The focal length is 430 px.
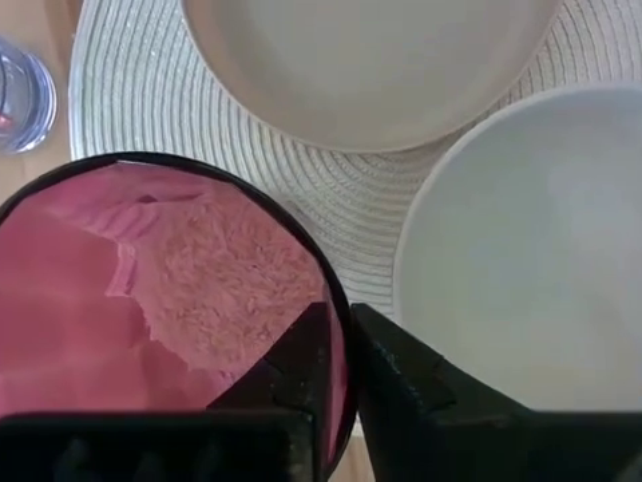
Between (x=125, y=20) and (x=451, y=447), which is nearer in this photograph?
(x=451, y=447)

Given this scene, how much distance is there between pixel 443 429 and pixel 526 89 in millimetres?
224

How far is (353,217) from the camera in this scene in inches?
9.42

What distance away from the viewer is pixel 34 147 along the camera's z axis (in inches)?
9.39

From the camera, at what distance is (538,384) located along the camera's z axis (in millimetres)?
249

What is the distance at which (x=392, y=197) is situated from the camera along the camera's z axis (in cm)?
23.8

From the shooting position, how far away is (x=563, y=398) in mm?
246

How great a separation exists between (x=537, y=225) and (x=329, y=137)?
121mm

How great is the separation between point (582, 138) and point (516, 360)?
0.402 ft

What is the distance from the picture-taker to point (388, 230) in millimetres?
240

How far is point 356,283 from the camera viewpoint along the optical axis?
244 mm

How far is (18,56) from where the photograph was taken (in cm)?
22.0

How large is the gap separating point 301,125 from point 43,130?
0.145 meters

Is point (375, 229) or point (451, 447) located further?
point (375, 229)

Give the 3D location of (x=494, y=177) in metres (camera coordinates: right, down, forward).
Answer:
(0.092, -0.034, 0.235)

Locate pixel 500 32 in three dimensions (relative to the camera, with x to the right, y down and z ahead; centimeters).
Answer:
(9.2, -10.6, 22.6)

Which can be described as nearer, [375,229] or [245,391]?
[245,391]
